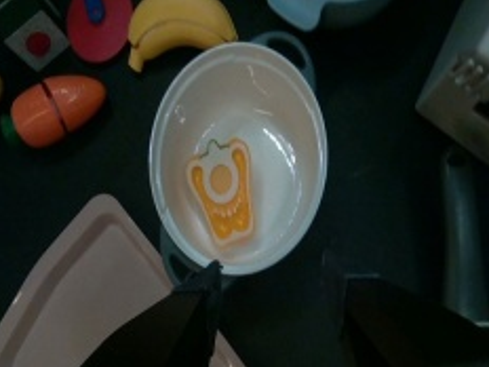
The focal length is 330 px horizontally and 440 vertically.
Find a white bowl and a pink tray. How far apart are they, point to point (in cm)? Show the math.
White bowl: at (249, 91), depth ≈ 23.5 cm
Pink tray: at (102, 273), depth ≈ 25.5 cm
Difference in the image plane ≈ 15.1 cm
Depth difference = 25.5 − 23.5 = 2.0 cm
Distance = √(difference in the image plane² + depth difference²) = √(15.1² + 2.0²) = 15.2 cm
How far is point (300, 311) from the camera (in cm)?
24.1
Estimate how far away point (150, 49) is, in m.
0.253
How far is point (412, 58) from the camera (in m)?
0.259
